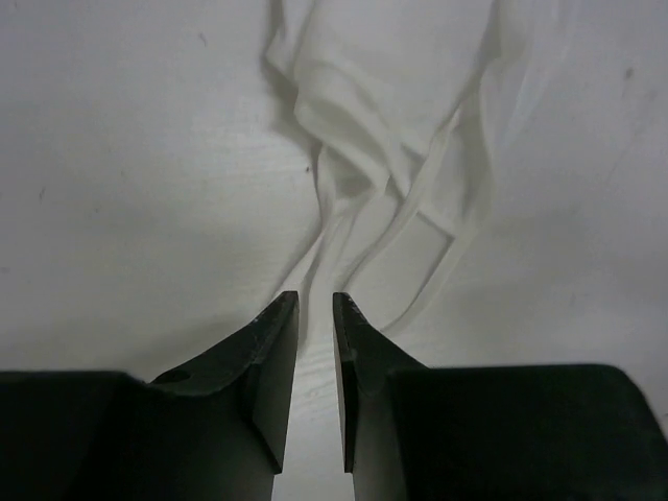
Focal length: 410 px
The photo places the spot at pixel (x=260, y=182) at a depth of 19 cm.
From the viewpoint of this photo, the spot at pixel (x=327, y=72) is 18 cm away.
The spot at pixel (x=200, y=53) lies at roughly 18 cm from the camera.
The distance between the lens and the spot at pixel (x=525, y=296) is 26 cm.
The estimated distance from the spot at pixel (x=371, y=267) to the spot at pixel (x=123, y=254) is 12 cm.
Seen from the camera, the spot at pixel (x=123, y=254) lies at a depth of 17 cm.
